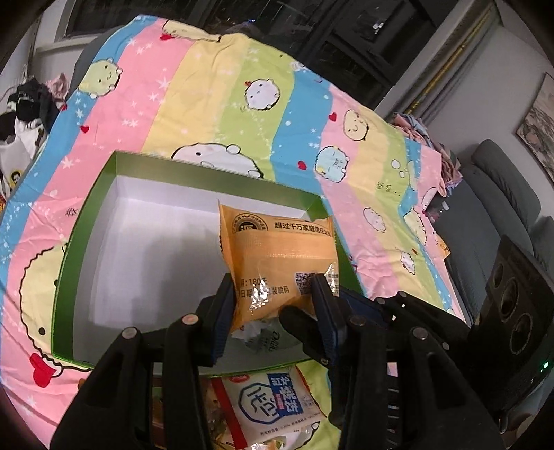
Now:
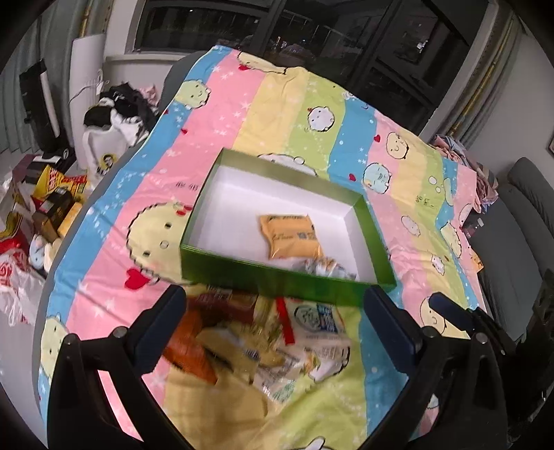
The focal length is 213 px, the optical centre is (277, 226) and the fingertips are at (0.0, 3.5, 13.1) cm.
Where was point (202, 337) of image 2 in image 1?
out of view
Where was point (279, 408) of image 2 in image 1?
out of view
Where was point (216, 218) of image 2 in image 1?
[119, 254]
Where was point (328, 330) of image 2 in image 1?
[289, 412]
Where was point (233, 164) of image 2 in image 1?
[132, 172]
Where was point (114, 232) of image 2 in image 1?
[7, 301]
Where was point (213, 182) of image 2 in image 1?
[107, 201]
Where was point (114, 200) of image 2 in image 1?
[3, 251]
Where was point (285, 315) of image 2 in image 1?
[227, 406]
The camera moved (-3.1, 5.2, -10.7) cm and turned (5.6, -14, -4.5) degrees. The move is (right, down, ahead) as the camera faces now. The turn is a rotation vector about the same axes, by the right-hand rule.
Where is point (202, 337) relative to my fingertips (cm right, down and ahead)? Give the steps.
In image 1: out of view, so can't triangulate
Depth by eye ≈ 15.6 cm
Right of the camera ≈ -6.5 cm
Down from the camera ≈ 9.6 cm
Offset = (right, down, depth) − fingertips = (-6.5, 9.6, 15.6) − (0.0, 3.5, 13.1) = (-6.5, 6.1, 2.5) cm
If I closed now, would that point be between the fingertips? no
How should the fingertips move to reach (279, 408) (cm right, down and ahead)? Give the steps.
In image 1: out of view, so can't triangulate
Depth by eye ≈ 15.7 cm
Right of the camera ≈ 0.1 cm
Down from the camera ≈ 18.5 cm
Offset = (right, down, depth) − fingertips = (0.1, 18.5, 15.7) − (0.0, 3.5, 13.1) = (0.1, 15.0, 2.6) cm
If I closed now, would that point be between the fingertips? no
